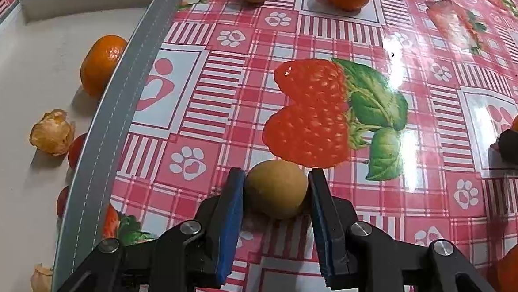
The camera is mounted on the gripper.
Q: How far should the jaws open to grab the kiwi? Report lengths in meters. Tell me briefly.
A: Probably around 0.025 m.
Q: how far apart the worktop at x=407, y=34 and the kiwi at x=277, y=188
Report lengths in meters. Tell me briefly.
A: It's about 0.170 m.
Q: Is the worktop nearer the camera than the kiwi, or is it the reverse? Tell me briefly.
A: Looks like the kiwi.
